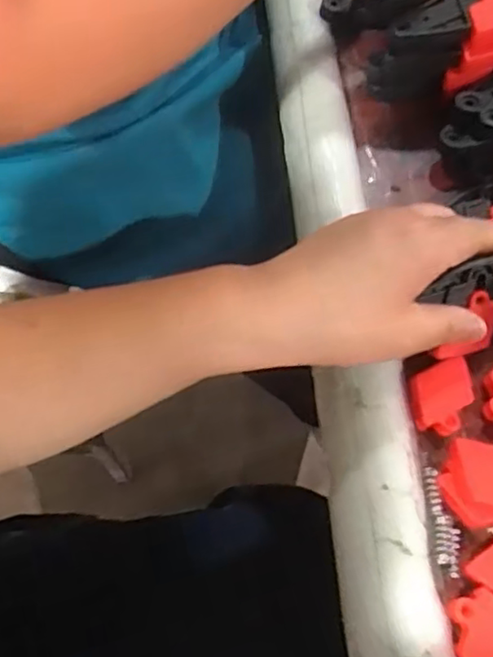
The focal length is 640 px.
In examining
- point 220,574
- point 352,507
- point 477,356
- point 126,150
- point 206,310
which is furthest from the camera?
point 220,574

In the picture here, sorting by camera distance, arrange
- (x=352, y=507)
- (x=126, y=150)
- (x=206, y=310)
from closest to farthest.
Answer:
(x=206, y=310) < (x=352, y=507) < (x=126, y=150)

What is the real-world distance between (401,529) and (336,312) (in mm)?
111

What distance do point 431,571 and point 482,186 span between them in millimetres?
225

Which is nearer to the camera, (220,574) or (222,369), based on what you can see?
(222,369)

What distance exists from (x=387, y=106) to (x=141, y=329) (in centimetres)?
24.9

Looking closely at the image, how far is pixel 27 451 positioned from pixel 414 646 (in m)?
0.197

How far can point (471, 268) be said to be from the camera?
0.334m

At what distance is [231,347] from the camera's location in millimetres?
288

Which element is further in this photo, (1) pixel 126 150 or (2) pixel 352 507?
(1) pixel 126 150

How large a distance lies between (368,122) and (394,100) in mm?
22

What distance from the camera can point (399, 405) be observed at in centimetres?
33.7

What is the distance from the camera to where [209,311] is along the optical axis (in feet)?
0.939

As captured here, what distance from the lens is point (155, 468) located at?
104.8 cm

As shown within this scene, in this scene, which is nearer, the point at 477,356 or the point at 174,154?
the point at 477,356

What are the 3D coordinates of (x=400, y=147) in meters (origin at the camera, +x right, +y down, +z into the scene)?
(0.102, -0.120, 0.420)

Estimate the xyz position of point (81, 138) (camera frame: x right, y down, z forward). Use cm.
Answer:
(-10.4, -12.0, 39.3)

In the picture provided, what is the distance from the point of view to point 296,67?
43.7 centimetres

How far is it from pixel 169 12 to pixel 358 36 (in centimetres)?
21.0

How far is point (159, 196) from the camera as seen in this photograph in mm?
433

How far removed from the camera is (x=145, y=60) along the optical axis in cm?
28.6

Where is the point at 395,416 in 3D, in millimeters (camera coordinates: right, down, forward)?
(76, 44, 333)

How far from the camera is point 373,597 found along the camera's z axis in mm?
304
